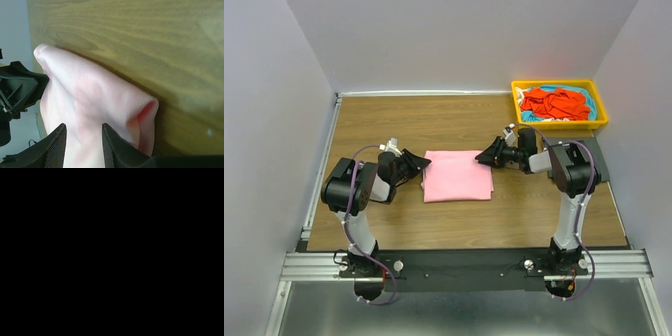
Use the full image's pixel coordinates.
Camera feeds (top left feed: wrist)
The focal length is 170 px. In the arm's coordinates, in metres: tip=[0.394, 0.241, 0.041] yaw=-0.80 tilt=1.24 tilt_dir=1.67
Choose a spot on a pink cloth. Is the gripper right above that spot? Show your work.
Pink cloth: pixel (89, 94)
Spot straight below the gripper: (100, 123)
Offset right in the picture: about -0.011 m
Offset up in the picture: about 0.025 m
Picture right, in the arm's axes = (cos(yaw), sin(yaw)) = (cos(-0.80), sin(-0.80)) = (0.697, -0.717)
Picture up, in the arm's axes = (-sin(yaw), cos(yaw)) = (0.717, 0.697)
Move = offset right * picture right + offset up * picture up = -0.011 * (0.697, -0.717) + 0.025 * (0.717, 0.697) = (0.010, 0.025) m
New position = tip + move = (0.394, 0.241) + (0.010, 0.025) = (0.404, 0.266) m
Length of the move = sqrt(0.010^2 + 0.025^2) = 0.027 m
Lined up (within 0.02 m)? 0.027 >= 0.02, so no
